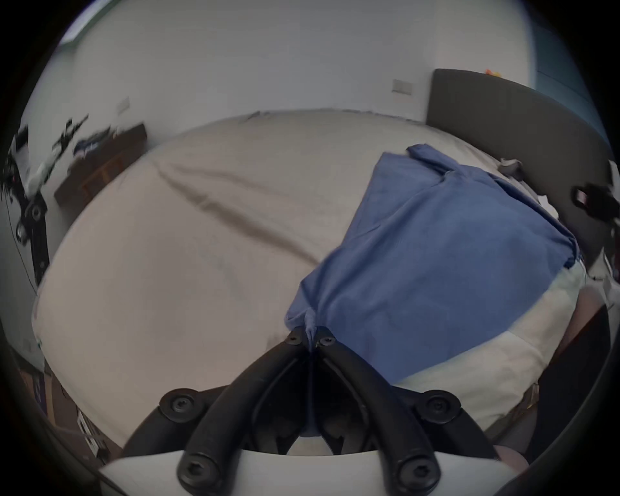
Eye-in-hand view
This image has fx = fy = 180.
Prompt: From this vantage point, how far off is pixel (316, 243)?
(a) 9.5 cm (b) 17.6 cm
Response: b

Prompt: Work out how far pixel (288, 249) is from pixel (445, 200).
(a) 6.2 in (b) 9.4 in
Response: b

